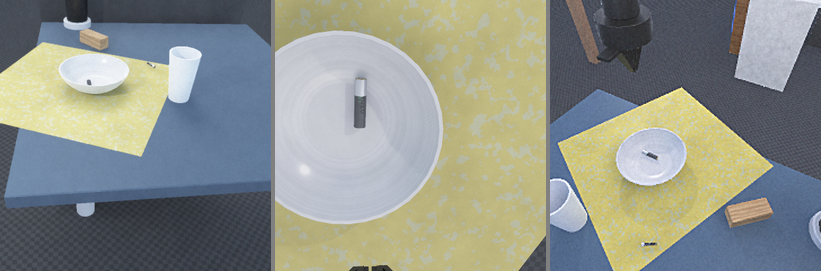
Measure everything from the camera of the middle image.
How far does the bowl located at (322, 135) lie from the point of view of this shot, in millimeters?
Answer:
387 mm
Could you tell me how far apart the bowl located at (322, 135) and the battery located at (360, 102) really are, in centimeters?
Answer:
5.0 cm
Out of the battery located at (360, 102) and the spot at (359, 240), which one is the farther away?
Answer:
the spot at (359, 240)
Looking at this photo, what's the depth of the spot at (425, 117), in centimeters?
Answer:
36.7 cm
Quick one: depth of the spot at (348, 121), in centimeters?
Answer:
38.5 cm
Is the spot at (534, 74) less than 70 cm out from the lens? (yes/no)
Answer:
yes
